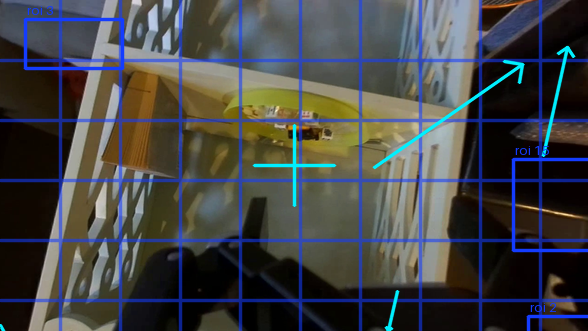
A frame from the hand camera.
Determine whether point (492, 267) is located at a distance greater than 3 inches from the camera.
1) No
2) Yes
2)
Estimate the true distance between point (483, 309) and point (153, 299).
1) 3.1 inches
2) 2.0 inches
1)
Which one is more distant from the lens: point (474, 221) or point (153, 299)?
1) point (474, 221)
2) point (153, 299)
1)
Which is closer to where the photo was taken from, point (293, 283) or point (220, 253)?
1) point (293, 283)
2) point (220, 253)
1)
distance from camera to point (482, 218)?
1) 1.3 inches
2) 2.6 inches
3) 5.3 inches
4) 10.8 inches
3)
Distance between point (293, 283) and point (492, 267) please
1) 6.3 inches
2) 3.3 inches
2)
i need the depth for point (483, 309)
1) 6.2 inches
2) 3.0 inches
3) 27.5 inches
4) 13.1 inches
2)
